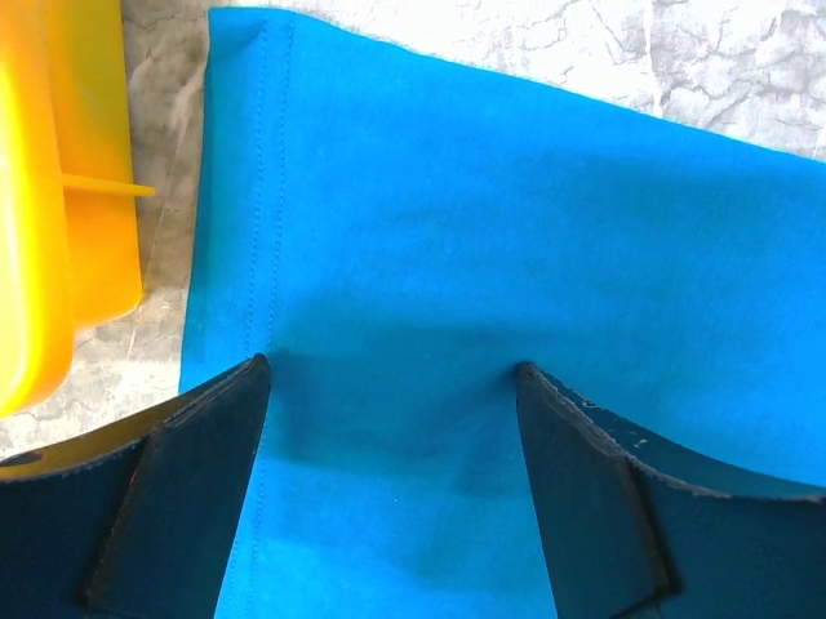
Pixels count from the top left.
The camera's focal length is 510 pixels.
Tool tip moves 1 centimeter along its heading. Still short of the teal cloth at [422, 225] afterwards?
yes

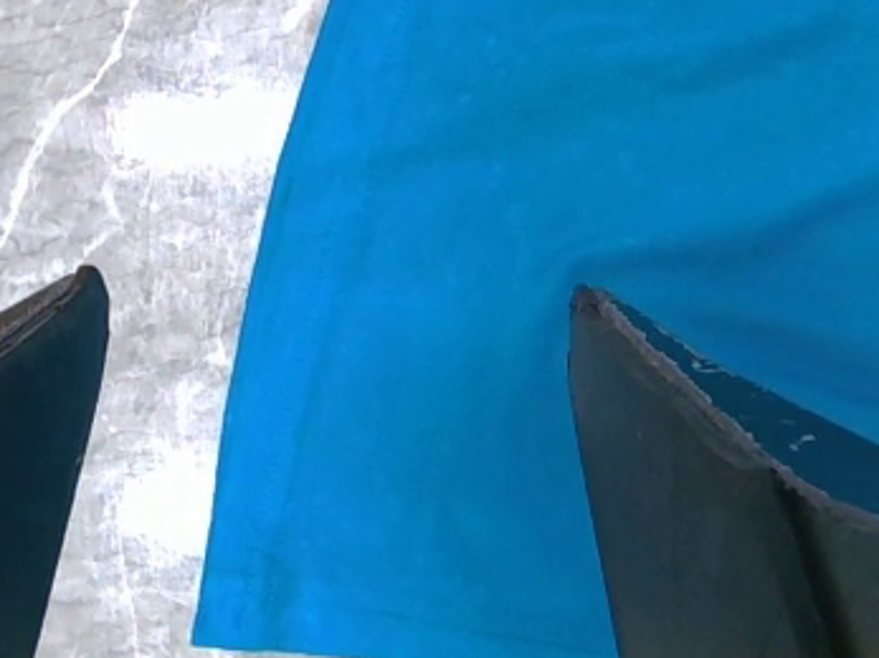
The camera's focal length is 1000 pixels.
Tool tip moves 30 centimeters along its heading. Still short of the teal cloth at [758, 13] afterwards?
no

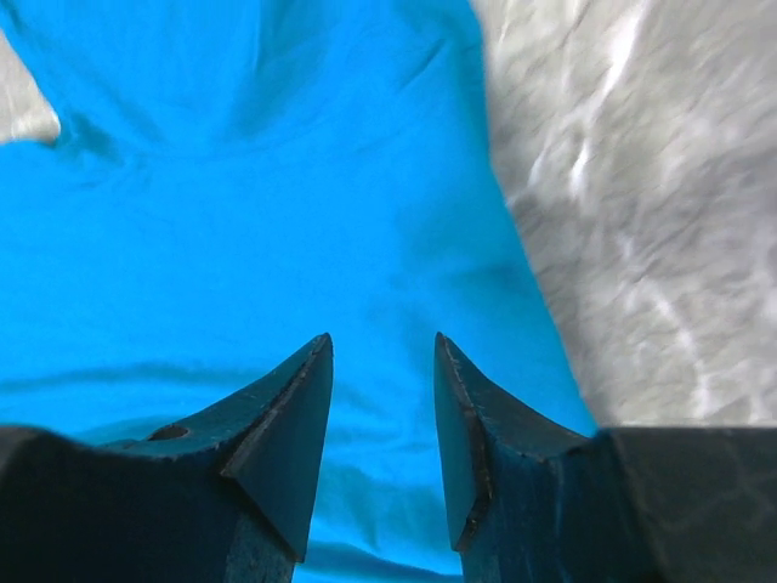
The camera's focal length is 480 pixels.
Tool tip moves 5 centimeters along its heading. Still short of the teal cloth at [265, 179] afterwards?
yes

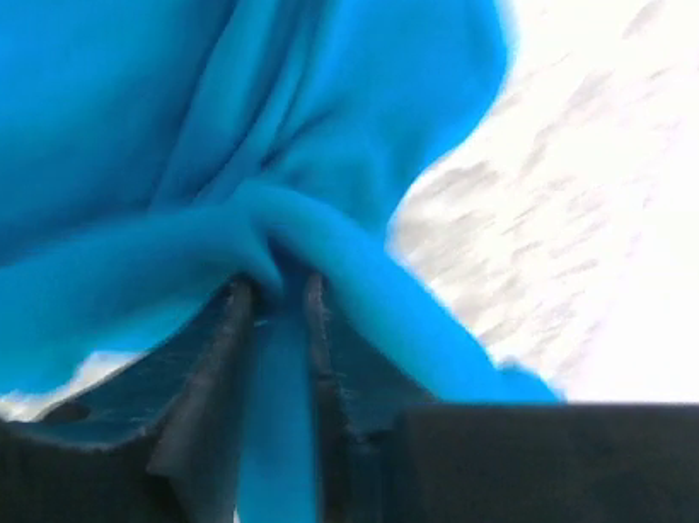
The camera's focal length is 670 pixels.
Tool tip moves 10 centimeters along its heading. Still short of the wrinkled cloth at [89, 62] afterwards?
no

